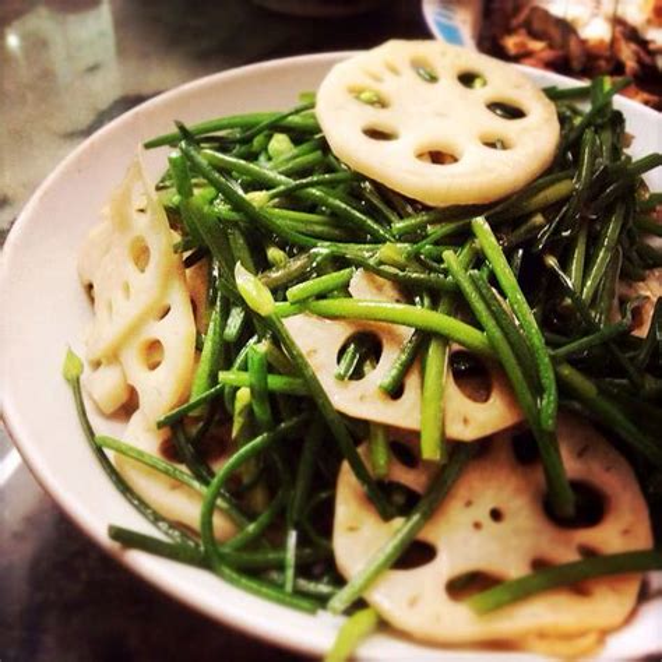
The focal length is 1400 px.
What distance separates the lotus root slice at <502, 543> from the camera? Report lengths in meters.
Estimated at 0.274 m.
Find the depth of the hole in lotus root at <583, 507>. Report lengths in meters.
Close to 0.287 m.
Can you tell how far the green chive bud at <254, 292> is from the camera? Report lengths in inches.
Roughly 11.7 in from the viewpoint.
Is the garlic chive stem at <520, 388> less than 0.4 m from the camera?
yes
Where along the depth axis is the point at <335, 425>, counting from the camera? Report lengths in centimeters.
Its depth is about 28.4 cm.
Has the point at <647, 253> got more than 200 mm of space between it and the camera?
yes
